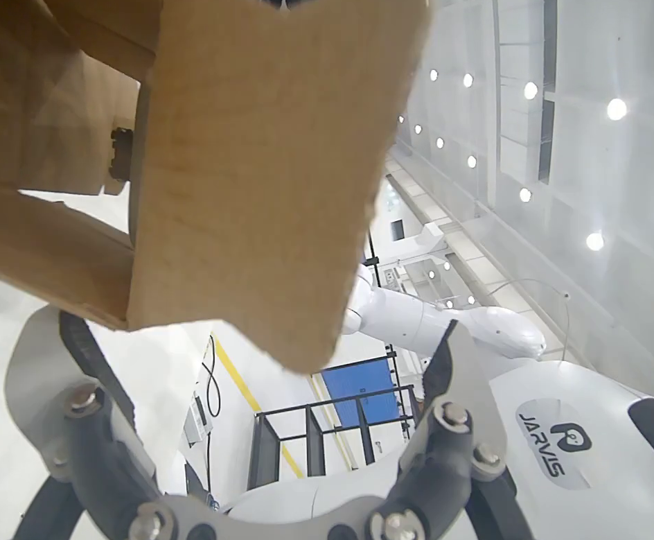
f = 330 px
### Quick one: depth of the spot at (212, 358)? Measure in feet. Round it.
The depth is 6 ft.

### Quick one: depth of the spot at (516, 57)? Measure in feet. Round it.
The depth is 14 ft.

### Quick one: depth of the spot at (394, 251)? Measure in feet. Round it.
The depth is 20 ft.

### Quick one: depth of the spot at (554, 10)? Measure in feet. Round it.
The depth is 12 ft.

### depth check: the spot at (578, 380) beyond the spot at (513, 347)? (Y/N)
N

